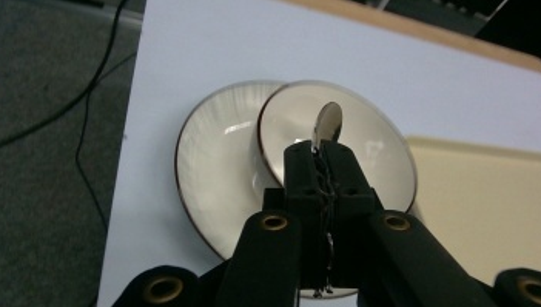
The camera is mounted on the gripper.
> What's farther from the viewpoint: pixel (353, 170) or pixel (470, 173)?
pixel (470, 173)
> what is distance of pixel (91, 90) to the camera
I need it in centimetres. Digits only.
106.9
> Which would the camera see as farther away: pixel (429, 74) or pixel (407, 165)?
pixel (429, 74)
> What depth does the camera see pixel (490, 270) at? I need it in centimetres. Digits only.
28.6
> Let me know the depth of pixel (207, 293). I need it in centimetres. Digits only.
6.4
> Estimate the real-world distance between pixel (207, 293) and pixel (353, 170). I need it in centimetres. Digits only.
5.3
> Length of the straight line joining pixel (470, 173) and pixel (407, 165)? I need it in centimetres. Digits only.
18.0
